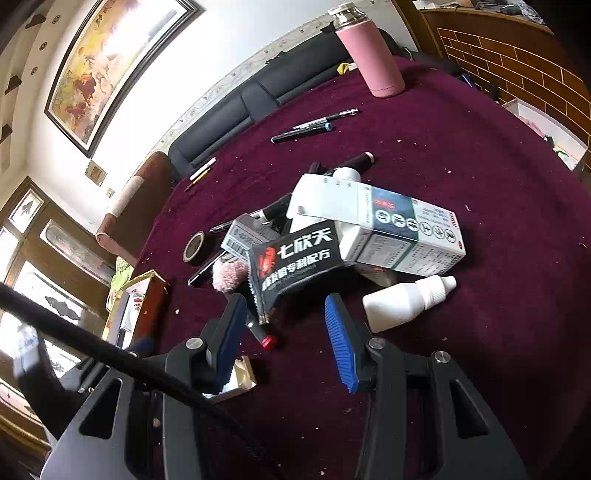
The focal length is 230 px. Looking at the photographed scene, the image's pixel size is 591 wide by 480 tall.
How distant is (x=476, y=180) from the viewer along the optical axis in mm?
142

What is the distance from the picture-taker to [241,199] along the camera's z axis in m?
0.380

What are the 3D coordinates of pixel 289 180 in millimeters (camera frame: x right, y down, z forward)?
(5, -91, 322)

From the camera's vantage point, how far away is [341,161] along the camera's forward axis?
0.895 feet

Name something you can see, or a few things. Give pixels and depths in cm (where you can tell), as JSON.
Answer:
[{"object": "white carton", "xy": [388, 225], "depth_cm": 11.0}, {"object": "black sachet", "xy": [295, 258], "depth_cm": 16.4}, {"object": "pink flask", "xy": [373, 55]}, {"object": "white dropper bottle", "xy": [406, 301], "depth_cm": 11.9}]

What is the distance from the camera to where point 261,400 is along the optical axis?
0.500 feet

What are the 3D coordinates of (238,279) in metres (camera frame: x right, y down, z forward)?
(-0.047, 0.038, 0.224)

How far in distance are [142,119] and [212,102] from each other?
0.677 meters

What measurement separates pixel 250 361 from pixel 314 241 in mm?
121

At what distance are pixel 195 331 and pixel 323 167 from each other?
27.0 centimetres

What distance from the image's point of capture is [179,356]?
6.8 cm

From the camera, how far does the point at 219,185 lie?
0.489 meters

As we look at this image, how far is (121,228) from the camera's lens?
1165mm

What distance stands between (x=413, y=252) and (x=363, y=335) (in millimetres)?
62

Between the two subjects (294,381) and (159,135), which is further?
(159,135)

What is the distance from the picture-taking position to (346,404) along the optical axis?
0.386 ft

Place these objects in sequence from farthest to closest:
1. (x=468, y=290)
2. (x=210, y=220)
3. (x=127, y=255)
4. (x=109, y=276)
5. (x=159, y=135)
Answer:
(x=109, y=276)
(x=159, y=135)
(x=127, y=255)
(x=210, y=220)
(x=468, y=290)
